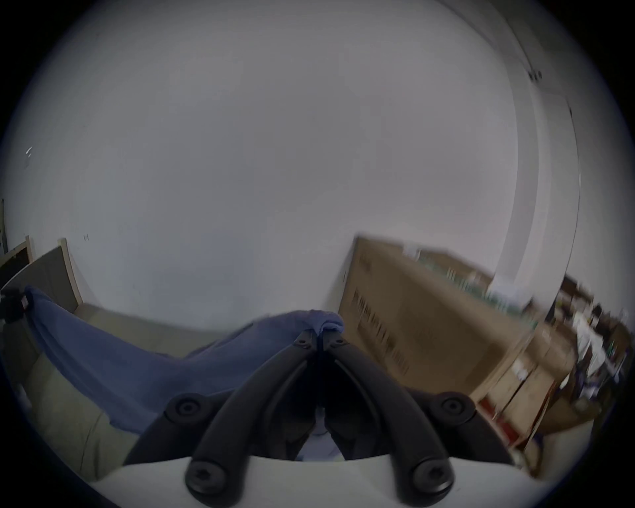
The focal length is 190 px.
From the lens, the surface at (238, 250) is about 0.62 m away.
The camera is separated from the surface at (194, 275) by 0.61 m.
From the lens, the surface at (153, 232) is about 0.51 m away.
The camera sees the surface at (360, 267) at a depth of 0.66 m.
